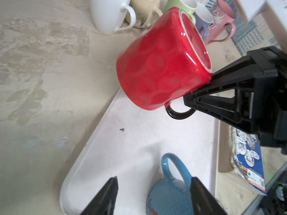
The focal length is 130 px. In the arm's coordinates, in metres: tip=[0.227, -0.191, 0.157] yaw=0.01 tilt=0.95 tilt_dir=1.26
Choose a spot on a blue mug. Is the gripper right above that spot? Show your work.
Blue mug: at (168, 196)
Going straight down, the gripper lands at: (117, 165)
Offset right in the image: about 0.067 m
Offset up in the image: about -0.037 m
Image right, in the arm's axes = (cos(yaw), sin(yaw)) = (cos(0.01), sin(0.01)) = (1.000, 0.010)
Image up, in the arm's axes = (-sin(yaw), cos(yaw)) = (-0.010, 1.000)
Move = offset right * image right + offset up * image up = 0.067 * (1.000, 0.010) + (-0.037) * (-0.010, 1.000) = (0.067, -0.036) m
New position = tip + move = (0.227, -0.191) + (0.067, -0.036) = (0.294, -0.227) m
Distance to move = sqrt(0.067^2 + (-0.036)^2) = 0.076 m
Lined up (within 0.02 m)? 0.076 >= 0.02, so no
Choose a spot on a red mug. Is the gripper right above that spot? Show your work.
Red mug: at (162, 63)
Going straight down, the gripper lands at: (117, 165)
Offset right in the image: about 0.004 m
Offset up in the image: about 0.086 m
Image right, in the arm's axes = (cos(yaw), sin(yaw)) = (cos(0.01), sin(0.01)) = (1.000, 0.010)
Image up, in the arm's axes = (-sin(yaw), cos(yaw)) = (-0.010, 1.000)
Move = offset right * image right + offset up * image up = 0.004 * (1.000, 0.010) + 0.086 * (-0.010, 1.000) = (0.003, 0.086) m
New position = tip + move = (0.227, -0.191) + (0.003, 0.086) = (0.230, -0.105) m
Distance to move = sqrt(0.003^2 + 0.086^2) = 0.086 m
Lined up (within 0.02 m)? 0.086 >= 0.02, so no
